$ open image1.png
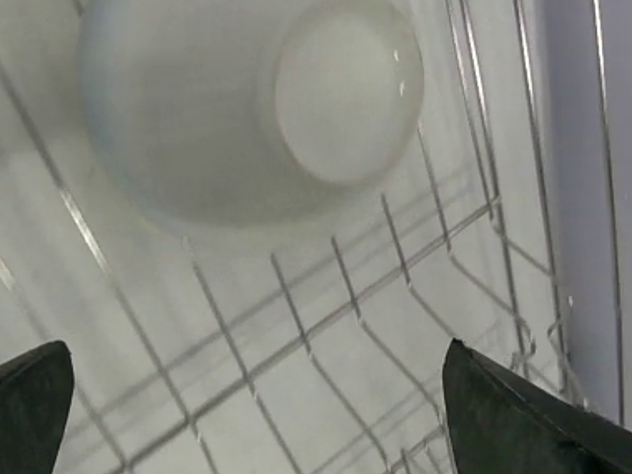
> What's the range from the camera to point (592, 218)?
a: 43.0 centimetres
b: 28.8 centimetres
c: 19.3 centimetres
a
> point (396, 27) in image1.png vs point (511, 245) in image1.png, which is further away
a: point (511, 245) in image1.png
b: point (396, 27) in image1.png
a
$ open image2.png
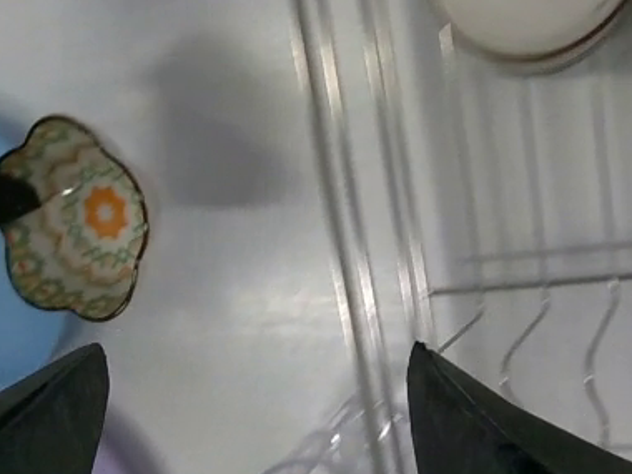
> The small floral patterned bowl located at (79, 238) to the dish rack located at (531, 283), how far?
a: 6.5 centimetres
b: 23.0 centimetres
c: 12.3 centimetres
b
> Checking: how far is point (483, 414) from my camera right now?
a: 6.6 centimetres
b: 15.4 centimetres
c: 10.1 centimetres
c
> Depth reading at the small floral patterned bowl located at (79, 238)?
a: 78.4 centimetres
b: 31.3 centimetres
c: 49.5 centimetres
b
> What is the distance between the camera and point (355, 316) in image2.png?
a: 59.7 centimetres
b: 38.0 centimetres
b
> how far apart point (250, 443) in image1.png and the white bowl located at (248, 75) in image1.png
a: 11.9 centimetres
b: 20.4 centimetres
b
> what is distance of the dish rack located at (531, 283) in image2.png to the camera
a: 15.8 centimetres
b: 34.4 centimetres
b
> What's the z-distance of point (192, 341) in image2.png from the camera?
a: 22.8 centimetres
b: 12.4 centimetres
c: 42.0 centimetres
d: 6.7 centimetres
c
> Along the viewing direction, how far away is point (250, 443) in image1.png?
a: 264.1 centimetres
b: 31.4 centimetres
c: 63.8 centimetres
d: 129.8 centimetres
b
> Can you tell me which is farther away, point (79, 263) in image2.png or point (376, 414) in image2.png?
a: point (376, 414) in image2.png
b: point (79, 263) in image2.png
a
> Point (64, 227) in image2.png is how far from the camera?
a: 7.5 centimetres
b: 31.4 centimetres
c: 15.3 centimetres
b
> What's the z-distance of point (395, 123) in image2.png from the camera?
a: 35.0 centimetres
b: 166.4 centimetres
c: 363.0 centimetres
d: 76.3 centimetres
a
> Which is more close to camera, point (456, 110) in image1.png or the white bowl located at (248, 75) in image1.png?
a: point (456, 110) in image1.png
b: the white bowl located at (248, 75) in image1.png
b
